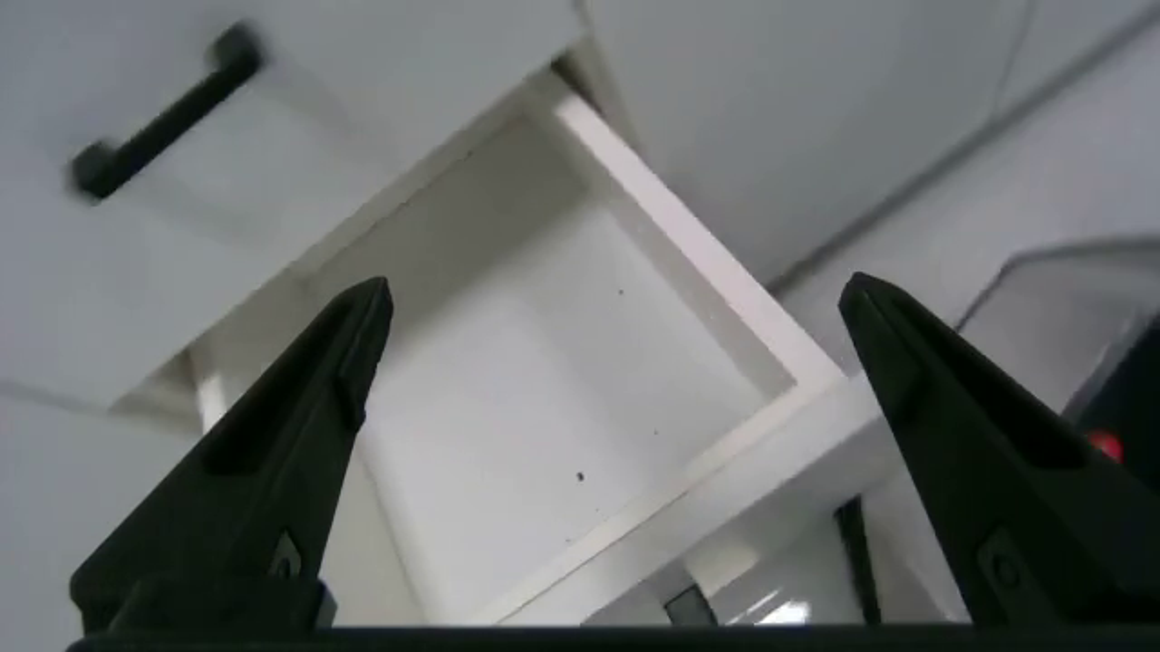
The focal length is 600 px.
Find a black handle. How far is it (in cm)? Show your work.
Pixel: (106, 163)
Opposite edges: (77, 190), (257, 38)
Span in pixels = √((257 - 77)² + (190 - 38)²) = 236 px
Physical span ≈ 10.5 cm
Depth = focal length · physical span / span in pixels = 600 · 10.5 / 236 = 26.7 cm
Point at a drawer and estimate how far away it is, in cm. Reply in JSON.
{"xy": [609, 399], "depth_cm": 44.3}
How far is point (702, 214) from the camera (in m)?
0.529
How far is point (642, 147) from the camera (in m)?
0.436
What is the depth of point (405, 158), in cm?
34.8
